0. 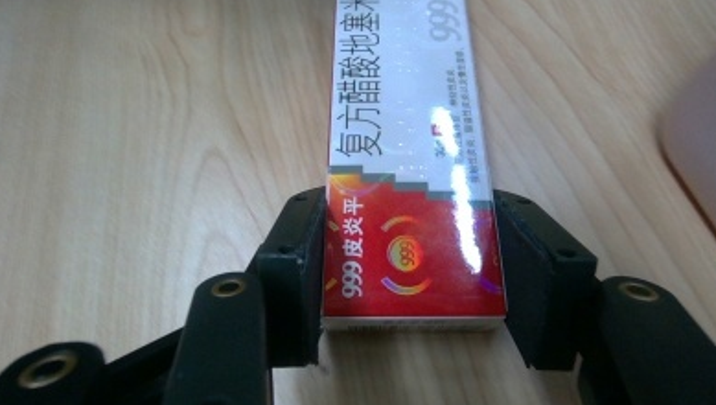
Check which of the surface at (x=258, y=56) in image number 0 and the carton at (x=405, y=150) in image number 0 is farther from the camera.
The surface at (x=258, y=56) in image number 0.

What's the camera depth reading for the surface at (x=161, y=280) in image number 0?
11 cm.

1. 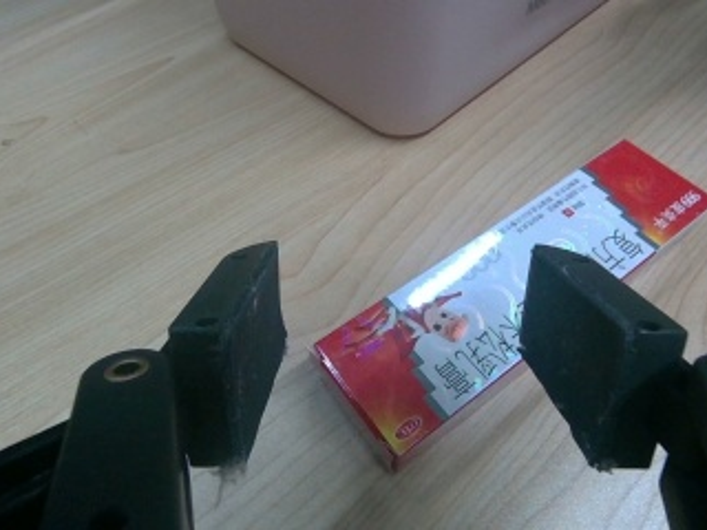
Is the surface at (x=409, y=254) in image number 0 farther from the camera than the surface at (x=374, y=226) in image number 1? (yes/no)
No.

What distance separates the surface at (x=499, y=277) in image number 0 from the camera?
8 cm.

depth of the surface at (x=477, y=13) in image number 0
15 cm.

